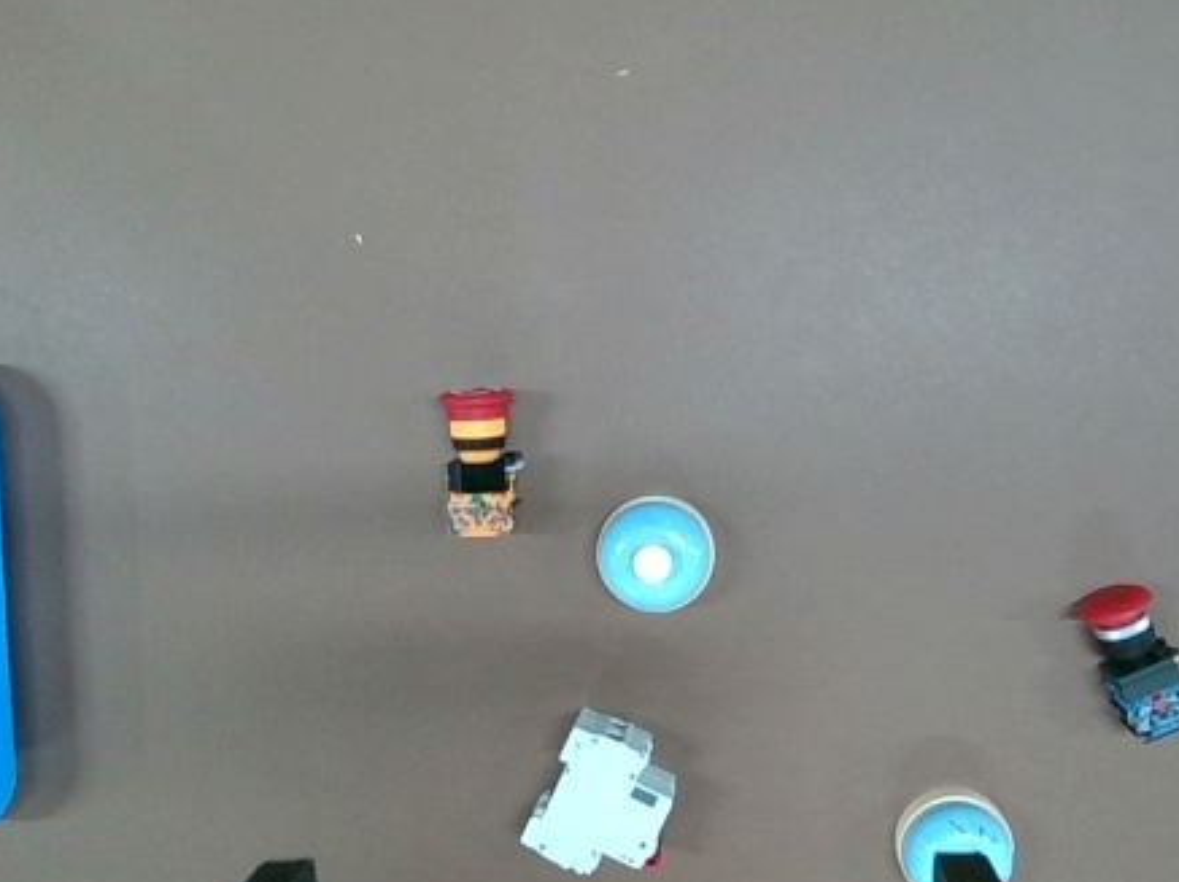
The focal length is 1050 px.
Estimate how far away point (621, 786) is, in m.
0.558
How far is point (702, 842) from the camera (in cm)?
59.7
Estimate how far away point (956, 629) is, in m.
0.576
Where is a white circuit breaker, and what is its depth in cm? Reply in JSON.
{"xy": [608, 807], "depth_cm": 55.9}
